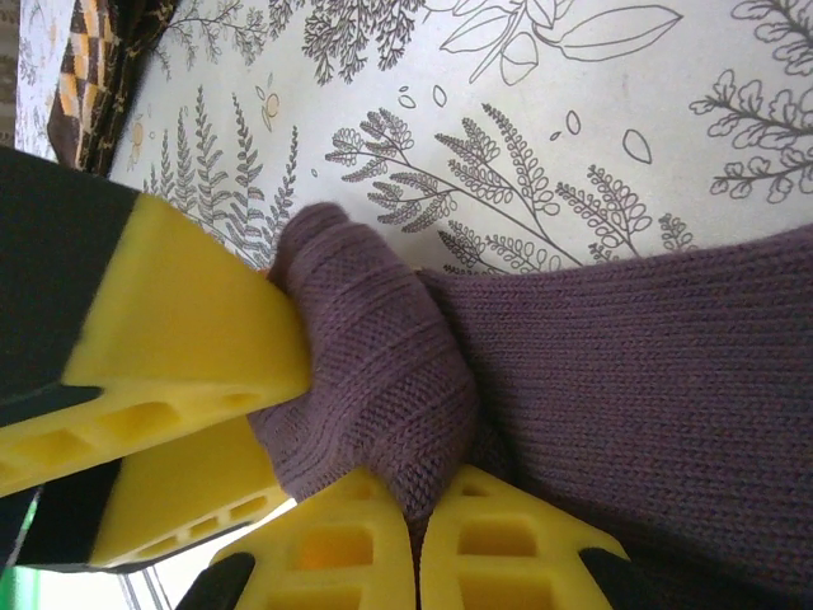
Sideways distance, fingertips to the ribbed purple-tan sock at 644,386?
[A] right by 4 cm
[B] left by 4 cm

[A]

